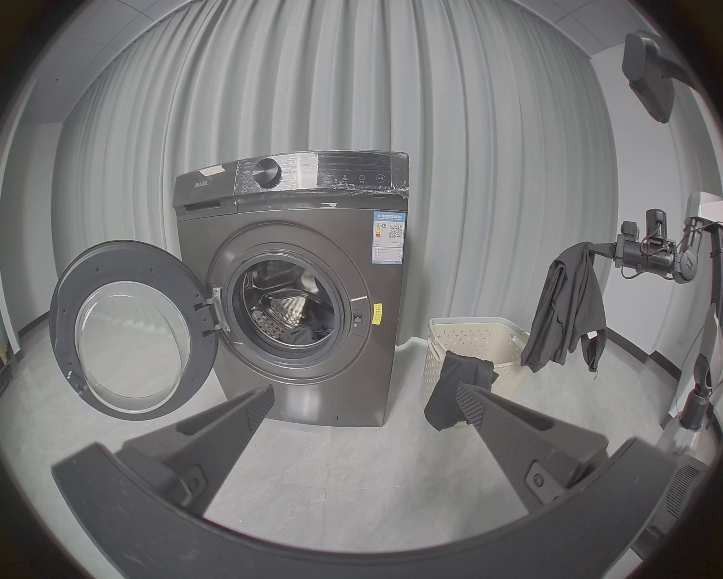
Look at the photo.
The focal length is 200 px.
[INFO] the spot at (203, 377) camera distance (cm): 43.4
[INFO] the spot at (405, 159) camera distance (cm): 35.7
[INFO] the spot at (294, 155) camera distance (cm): 35.4
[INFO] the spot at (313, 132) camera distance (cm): 79.4
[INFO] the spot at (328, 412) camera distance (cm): 59.1
